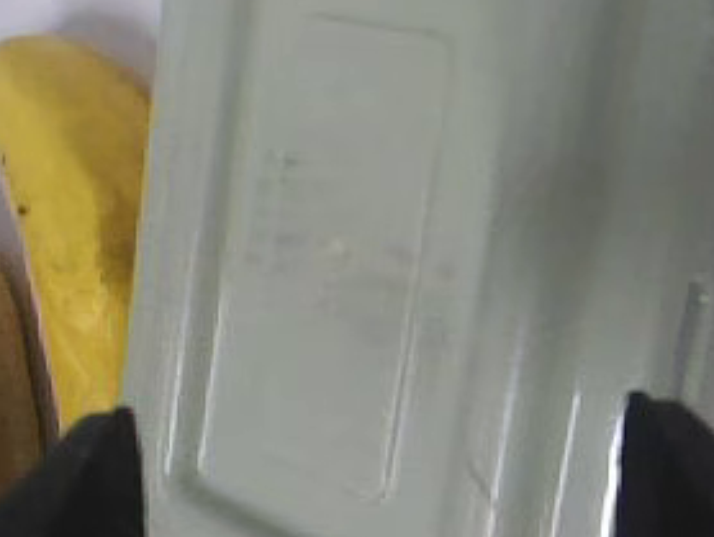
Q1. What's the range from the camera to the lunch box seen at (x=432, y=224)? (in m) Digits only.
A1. 0.176

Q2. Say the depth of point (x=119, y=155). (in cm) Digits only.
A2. 27.4

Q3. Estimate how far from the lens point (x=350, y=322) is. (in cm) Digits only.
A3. 18.8

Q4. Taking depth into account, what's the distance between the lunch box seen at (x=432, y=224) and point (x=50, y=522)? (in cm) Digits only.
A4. 9.2

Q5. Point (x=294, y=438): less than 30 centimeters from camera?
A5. Yes

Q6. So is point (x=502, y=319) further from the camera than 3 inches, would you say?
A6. Yes

